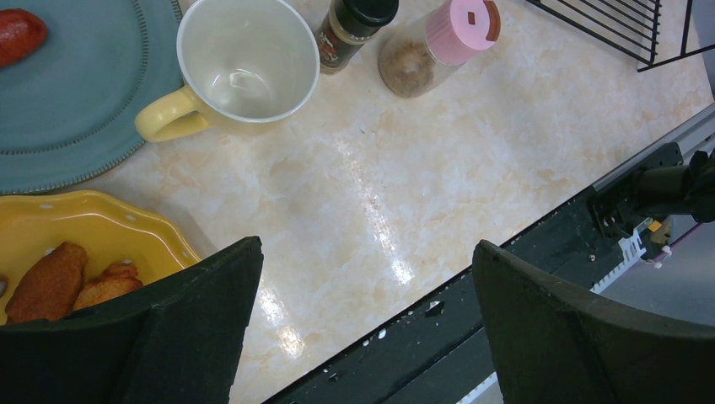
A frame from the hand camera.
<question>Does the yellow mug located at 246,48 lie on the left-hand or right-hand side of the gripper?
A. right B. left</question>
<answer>B</answer>
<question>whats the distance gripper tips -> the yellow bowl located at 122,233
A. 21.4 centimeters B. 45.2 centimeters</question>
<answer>A</answer>
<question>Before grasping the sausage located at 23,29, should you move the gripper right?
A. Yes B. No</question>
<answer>B</answer>
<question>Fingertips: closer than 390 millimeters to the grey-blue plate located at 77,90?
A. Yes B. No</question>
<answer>A</answer>
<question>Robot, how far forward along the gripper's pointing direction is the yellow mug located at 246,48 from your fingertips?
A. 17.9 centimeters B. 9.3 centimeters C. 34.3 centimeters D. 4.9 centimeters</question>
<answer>A</answer>
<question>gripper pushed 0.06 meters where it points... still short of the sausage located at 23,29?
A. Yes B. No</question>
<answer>A</answer>
